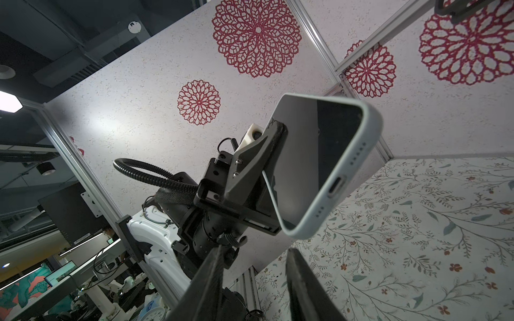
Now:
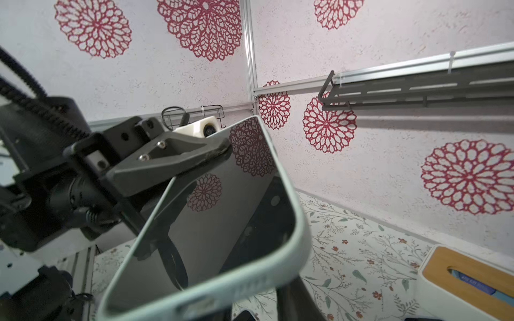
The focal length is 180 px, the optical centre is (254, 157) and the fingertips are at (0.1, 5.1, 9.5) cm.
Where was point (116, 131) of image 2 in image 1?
[209, 173]
